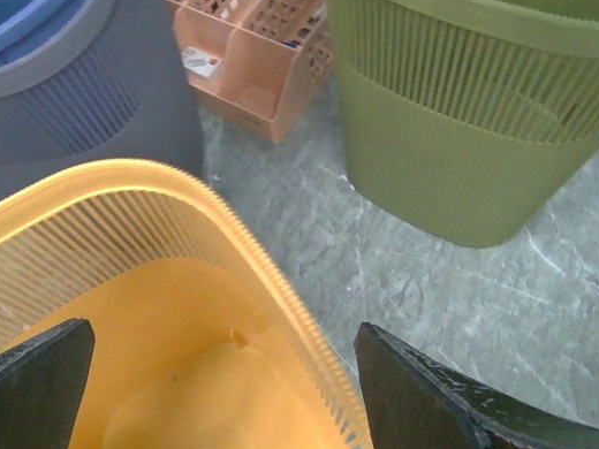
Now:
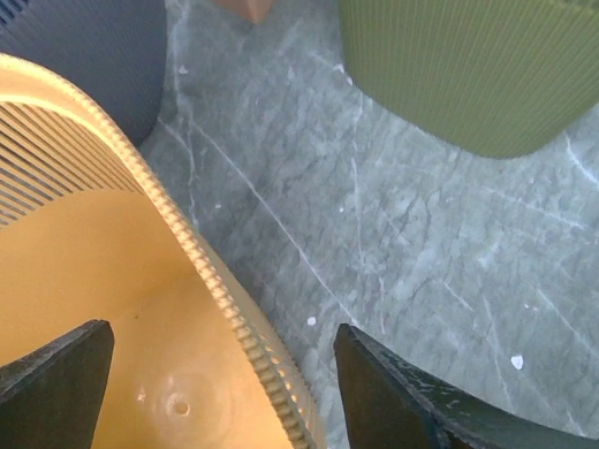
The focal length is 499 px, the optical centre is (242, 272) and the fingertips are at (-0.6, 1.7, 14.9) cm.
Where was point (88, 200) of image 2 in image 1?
[166, 266]
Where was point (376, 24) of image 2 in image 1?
[373, 146]
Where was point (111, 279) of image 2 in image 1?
[161, 339]
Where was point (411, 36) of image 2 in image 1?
[401, 154]
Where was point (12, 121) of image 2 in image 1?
[126, 204]
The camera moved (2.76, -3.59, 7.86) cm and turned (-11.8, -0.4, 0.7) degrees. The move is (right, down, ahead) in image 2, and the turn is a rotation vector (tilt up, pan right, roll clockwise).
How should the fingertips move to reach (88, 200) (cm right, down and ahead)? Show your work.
Match in image 1: (166, 266)
Lens distortion: small
Corrected for the turn = (166, 266) rotated by (11.8, 0.4, -0.7) degrees = (167, 162)
Shift in x = 167 − 88 = 79 px
Pixels from centre = 167 − 242 = -75 px
Depth = (focal length × move right − pixels from centre × move ahead) ÷ shift = (499 × 2.76 − (-75) × 7.86) ÷ 79 = (1377.24 − (-589.5)) ÷ 79 = 1966.74 ÷ 79 = 24.9 cm
Right of the camera = (x − centre x) × depth ÷ focal length = (88 − 242) × 24.9 ÷ 499 = -7.7 cm
Down from the camera = (y − centre y) × depth ÷ focal length = (200 − 272) × 24.9 ÷ 499 = -3.6 cm
From the fingertips = (right, down, depth) − fingertips = (-7.7, -3.6, 24.9) − (-0.6, 1.7, 14.9) = (-7.1, -5.3, 10.0) cm
Between the fingers? no
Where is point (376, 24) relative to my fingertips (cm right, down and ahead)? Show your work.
Match in image 1: (373, 146)
Lens distortion: small
Corrected for the turn = (373, 146) rotated by (11.8, 0.4, -0.7) degrees = (385, 27)
Shift in x = 385 − 376 = 9 px, too small to triangulate
Depth ≈ 32.2 cm
Right of the camera ≈ 8.7 cm
Down from the camera ≈ -16.2 cm
From the fingertips = (right, down, depth) − fingertips = (8.7, -16.2, 32.2) − (-0.6, 1.7, 14.9) = (9.3, -17.9, 17.3) cm
Between the fingers? no
